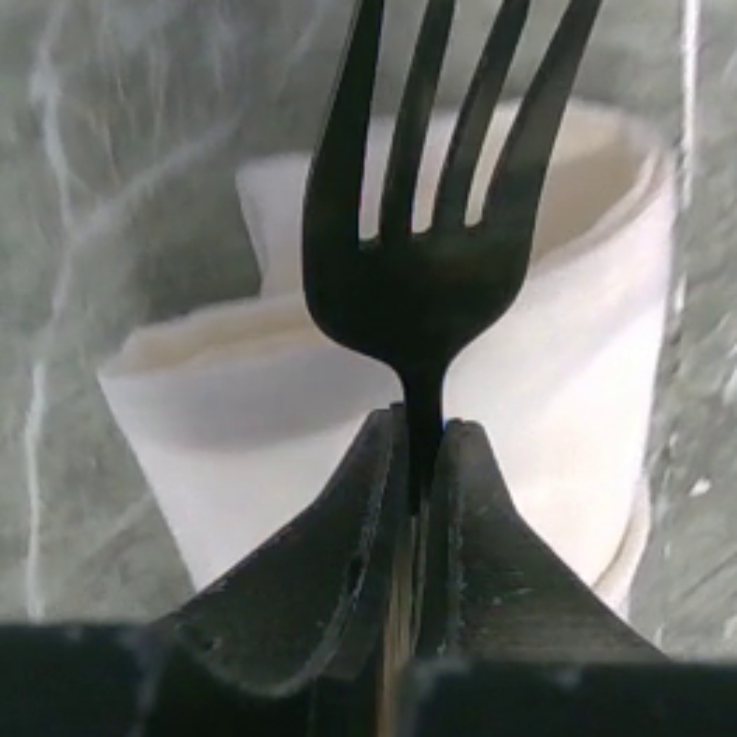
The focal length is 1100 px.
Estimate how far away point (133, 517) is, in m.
0.191
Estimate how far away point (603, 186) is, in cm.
16.9
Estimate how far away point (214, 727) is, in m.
0.042
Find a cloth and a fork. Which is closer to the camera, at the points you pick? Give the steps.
Cloth: pixel (236, 402), depth ≈ 15.4 cm
Fork: pixel (404, 295), depth ≈ 12.9 cm
Compare the depths: 12.9 < 15.4
Answer: fork
